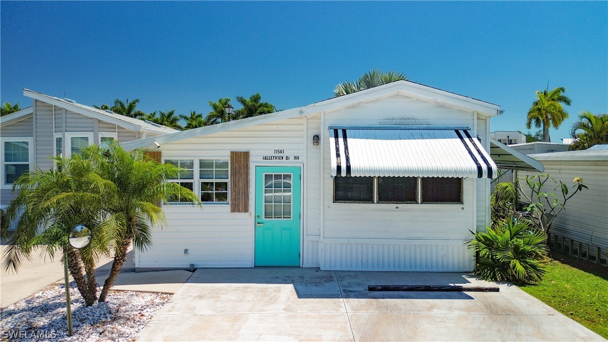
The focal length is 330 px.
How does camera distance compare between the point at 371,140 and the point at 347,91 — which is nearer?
the point at 371,140

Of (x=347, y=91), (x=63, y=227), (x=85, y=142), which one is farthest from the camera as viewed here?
(x=347, y=91)

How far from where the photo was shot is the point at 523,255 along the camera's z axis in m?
6.85

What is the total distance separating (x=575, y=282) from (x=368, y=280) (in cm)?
425

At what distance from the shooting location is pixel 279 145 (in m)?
7.52

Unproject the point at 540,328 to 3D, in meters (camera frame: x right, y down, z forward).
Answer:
(3.47, 2.32, 4.84)

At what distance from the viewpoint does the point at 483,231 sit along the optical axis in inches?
294

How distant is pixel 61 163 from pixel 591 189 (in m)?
12.0

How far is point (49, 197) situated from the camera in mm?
4543

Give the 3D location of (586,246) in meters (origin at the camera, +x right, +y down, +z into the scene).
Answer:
(7.18, 1.91, 8.38)

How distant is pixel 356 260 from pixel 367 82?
9.58 m

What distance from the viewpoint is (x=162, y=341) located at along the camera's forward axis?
4.46m

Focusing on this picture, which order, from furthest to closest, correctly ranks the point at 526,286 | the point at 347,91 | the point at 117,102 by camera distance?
the point at 117,102, the point at 347,91, the point at 526,286

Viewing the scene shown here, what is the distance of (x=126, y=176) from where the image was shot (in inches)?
202

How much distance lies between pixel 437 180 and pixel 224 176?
4819 millimetres

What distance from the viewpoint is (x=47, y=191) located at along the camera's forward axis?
469cm

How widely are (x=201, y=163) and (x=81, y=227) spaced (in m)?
3.45

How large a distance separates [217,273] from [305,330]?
309 cm

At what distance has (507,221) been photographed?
7.39 metres

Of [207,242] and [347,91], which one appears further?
[347,91]

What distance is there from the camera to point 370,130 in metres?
7.38

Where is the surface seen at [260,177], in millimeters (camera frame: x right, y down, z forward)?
(-1007, 153, 7547)
